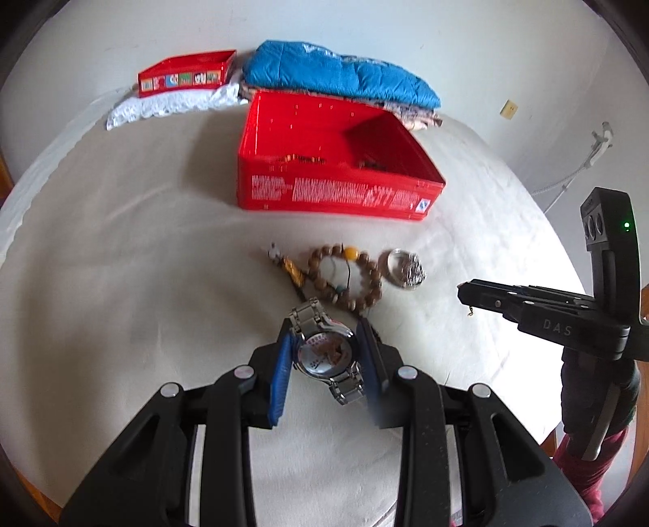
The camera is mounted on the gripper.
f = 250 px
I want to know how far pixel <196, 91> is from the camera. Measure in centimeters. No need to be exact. 38
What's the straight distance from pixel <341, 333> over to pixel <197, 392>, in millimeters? 65
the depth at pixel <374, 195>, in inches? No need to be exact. 11
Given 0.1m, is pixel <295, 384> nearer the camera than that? no
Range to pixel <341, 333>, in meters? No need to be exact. 0.11
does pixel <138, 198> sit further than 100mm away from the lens yes
